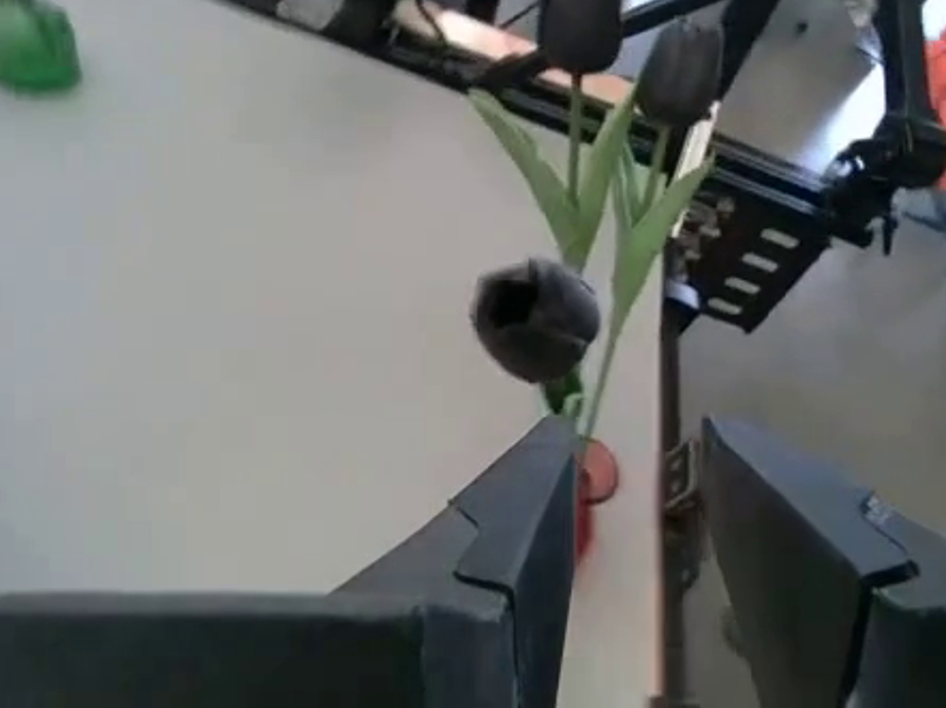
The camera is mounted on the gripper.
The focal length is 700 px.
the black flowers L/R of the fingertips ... Left.
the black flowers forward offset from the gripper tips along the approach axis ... 7.0 cm.
